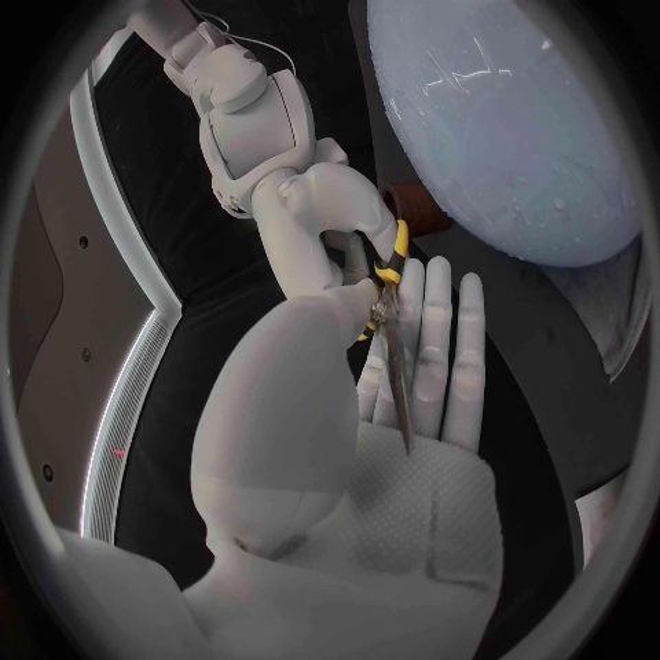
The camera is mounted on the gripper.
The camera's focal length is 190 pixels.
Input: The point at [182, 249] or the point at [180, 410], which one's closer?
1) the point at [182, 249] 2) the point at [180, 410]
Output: 2) the point at [180, 410]
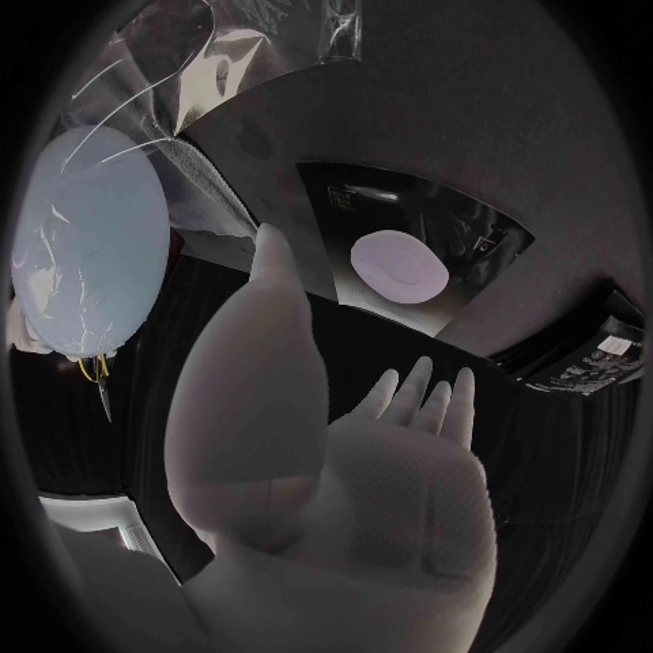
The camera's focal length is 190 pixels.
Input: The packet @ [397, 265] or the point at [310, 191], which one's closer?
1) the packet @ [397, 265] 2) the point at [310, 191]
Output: 2) the point at [310, 191]
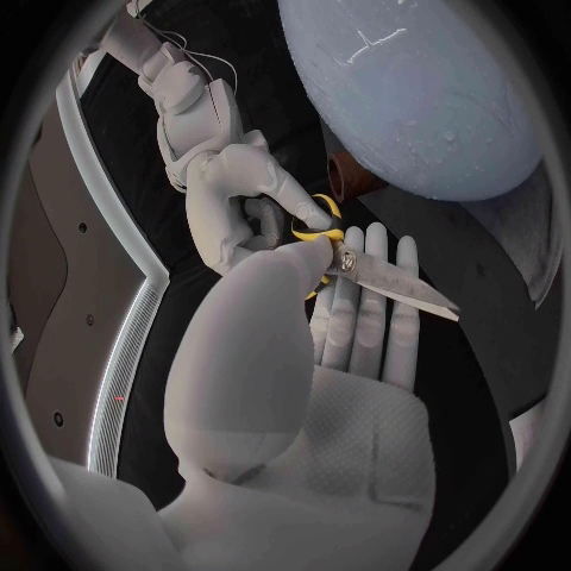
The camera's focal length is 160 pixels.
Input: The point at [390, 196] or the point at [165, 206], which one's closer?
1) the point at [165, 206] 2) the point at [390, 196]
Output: 2) the point at [390, 196]
